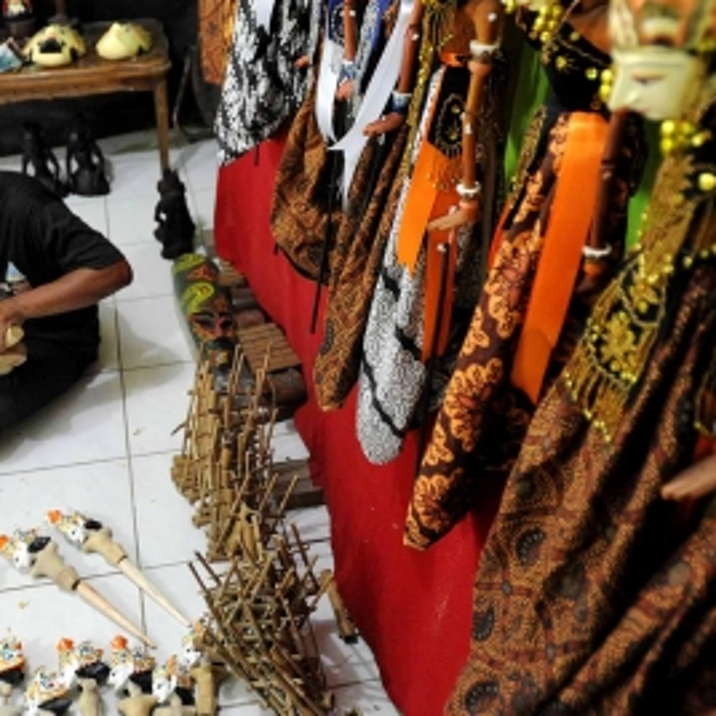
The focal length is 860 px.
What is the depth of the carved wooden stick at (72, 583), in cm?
182.6
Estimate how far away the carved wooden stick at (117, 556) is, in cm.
189.5
